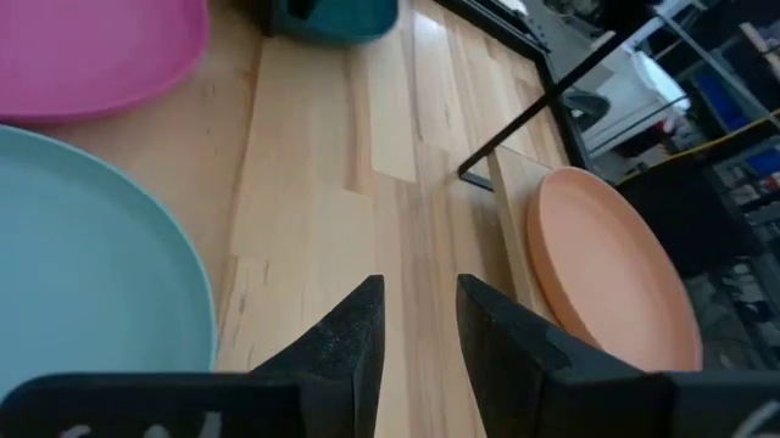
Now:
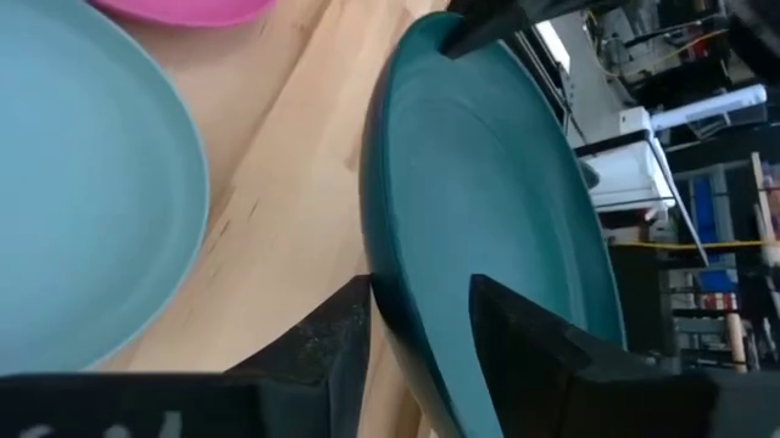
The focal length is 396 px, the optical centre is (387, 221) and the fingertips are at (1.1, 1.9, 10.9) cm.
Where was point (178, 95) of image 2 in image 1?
[136, 184]
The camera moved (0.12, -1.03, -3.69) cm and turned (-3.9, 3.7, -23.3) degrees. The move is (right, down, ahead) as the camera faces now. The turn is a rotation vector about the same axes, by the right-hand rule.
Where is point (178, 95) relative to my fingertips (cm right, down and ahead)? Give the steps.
In image 1: (136, 184)
Lens distortion: small
Without the rotation = (136, 184) rotated by (3.9, -3.7, 23.3) degrees = (138, 47)
Disparity in y = 47 - 95 = -48 px
Pixels from centre = 47 - 221 = -174 px
Depth = (focal length · move down - pixels from centre · move ahead) / disparity = (396 · (-1.03) - (-174) · (-3.69)) / (-48) = (-407.88 - 642.06) / (-48) = -1049.94 / (-48) = 21.9 cm
Right of the camera ≈ -11.7 cm
Down from the camera ≈ -7.1 cm
From the fingertips = (right, down, depth) - fingertips = (-11.7, -7.1, 21.9) - (1.1, 1.9, 10.9) = (-12.8, -9.0, 11.0) cm
Between the fingers? no
